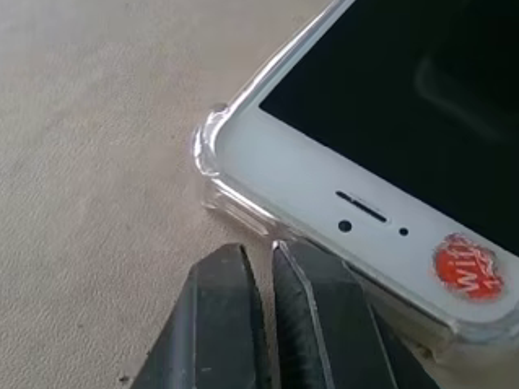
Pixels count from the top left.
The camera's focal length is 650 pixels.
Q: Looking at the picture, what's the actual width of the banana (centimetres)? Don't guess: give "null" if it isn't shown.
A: null
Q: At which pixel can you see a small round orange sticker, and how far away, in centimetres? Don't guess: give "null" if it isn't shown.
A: (466, 269), 9.4 cm
